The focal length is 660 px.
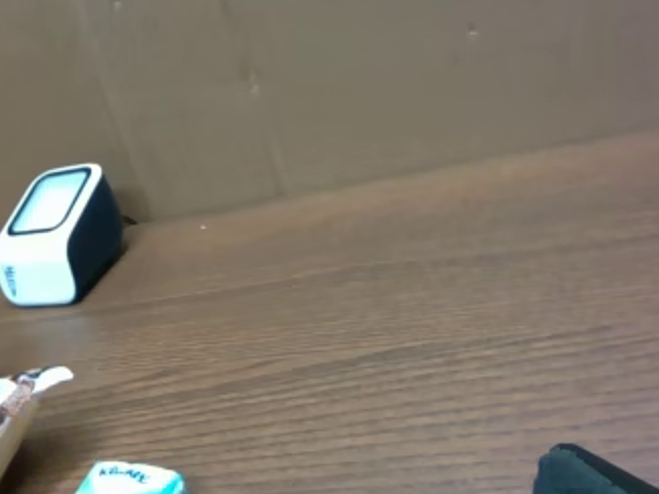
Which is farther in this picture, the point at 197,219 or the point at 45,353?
the point at 197,219

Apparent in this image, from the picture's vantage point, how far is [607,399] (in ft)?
1.133

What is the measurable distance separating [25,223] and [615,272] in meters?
0.474

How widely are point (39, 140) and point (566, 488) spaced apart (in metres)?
0.680

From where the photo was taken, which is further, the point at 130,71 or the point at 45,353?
the point at 130,71

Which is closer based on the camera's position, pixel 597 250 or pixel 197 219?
pixel 597 250

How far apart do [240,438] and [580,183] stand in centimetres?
33.3

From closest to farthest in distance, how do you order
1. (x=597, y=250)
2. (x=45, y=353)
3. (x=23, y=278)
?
(x=597, y=250)
(x=45, y=353)
(x=23, y=278)

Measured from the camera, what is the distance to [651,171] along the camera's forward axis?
533mm

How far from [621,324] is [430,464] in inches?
5.51

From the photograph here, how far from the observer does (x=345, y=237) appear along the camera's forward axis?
55.4 centimetres

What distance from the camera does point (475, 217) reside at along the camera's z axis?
533mm

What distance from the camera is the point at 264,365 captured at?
1.400ft

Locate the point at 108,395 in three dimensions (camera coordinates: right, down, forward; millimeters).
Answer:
(-151, 102, 434)

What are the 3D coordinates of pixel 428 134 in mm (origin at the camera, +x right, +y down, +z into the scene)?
(86, -102, 614)

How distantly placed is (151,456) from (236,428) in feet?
0.172

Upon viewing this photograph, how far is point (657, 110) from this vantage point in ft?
1.923

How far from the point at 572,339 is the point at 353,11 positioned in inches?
12.86

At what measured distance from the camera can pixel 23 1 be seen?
23.14 inches

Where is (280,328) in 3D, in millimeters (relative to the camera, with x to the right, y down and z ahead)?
(-35, 57, 458)

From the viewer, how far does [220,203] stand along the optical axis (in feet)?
2.206

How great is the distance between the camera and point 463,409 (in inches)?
14.05

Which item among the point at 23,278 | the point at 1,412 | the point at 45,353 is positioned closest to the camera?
the point at 1,412
